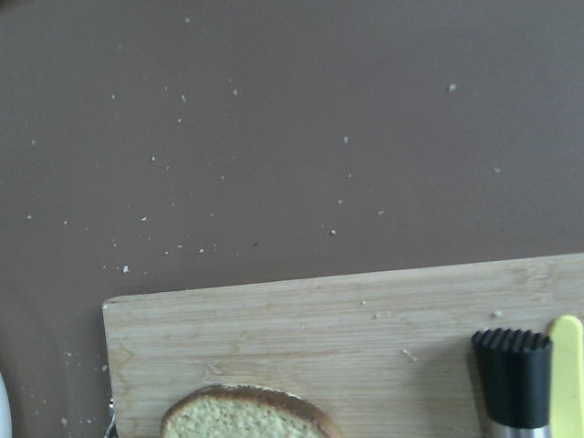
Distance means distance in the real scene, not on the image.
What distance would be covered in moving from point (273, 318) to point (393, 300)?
0.067m

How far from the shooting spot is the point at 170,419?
0.234 meters

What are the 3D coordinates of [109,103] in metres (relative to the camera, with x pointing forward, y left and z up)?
(0.291, 0.127, 0.079)

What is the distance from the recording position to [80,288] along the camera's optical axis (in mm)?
295

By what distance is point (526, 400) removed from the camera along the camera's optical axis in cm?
17.9

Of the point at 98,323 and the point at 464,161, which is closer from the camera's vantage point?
the point at 464,161

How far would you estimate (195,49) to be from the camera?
27.3 cm

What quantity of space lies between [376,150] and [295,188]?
0.052 m

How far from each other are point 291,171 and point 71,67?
0.182 m

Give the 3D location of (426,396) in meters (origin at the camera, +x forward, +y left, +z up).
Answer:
(0.214, -0.068, -0.091)

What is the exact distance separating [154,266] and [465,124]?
0.684 ft

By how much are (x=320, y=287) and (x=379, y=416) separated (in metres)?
0.073

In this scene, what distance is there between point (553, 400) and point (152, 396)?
0.216 metres

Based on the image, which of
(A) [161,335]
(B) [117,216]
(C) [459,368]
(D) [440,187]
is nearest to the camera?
(C) [459,368]

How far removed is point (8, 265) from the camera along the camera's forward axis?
31.4 cm

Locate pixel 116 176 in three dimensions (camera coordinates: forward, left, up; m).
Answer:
(0.288, 0.121, 0.028)

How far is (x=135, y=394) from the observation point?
261 millimetres

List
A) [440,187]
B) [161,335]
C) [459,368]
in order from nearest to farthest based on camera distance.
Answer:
[459,368] → [440,187] → [161,335]

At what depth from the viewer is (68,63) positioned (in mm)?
301

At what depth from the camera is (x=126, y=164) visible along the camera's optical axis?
28.6 centimetres

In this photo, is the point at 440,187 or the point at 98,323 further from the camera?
the point at 98,323

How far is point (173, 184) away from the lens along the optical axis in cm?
27.6
